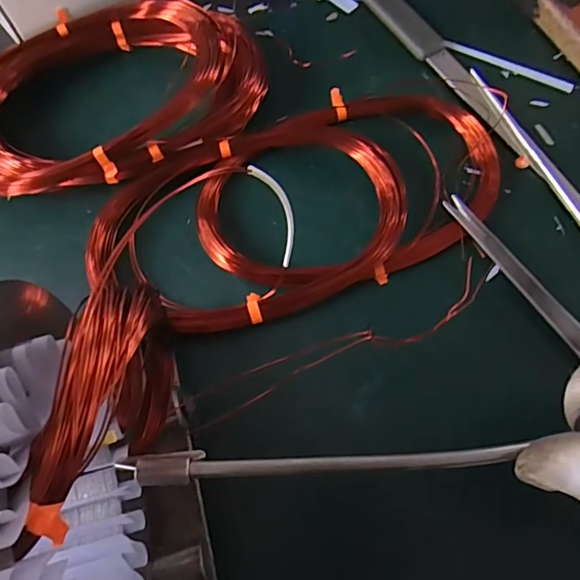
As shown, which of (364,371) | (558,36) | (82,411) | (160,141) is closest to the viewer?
(82,411)

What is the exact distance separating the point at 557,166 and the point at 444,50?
12.5 centimetres

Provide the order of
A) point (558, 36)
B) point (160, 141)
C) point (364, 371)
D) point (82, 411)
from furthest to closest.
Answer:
point (558, 36) → point (160, 141) → point (364, 371) → point (82, 411)

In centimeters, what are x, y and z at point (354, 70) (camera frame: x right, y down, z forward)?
(5.0, -17.0, 38.2)

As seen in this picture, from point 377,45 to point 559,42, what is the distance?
0.137 meters

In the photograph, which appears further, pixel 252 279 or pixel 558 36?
pixel 558 36

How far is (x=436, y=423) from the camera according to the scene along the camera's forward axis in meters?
0.298

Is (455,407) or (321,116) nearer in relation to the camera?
(455,407)

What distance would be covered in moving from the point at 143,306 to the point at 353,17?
0.348 metres

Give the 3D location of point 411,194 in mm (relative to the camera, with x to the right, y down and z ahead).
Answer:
(83, -66, 339)

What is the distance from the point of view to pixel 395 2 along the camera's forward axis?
0.403 m

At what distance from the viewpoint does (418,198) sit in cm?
33.6

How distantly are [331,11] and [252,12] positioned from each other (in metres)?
0.066

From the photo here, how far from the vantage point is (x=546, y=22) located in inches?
14.92

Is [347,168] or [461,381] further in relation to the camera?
[347,168]

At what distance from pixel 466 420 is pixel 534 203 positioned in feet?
0.509

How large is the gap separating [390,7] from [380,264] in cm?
22.9

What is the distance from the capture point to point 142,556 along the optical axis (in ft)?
0.660

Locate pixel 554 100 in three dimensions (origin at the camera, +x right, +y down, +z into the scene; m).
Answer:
(0.196, -0.141, 0.368)

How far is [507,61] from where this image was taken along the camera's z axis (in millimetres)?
387

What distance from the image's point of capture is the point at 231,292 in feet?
1.049

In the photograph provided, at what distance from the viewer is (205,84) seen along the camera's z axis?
0.350 meters

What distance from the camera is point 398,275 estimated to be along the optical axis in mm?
320
